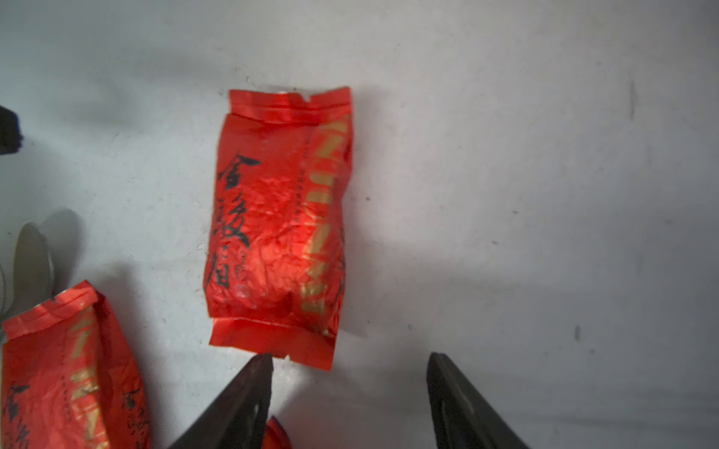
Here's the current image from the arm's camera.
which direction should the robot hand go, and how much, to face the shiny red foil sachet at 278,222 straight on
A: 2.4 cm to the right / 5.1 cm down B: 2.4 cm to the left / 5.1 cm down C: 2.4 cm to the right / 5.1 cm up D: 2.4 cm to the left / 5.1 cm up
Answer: D
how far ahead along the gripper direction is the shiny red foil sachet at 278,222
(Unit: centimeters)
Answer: 1.3 cm
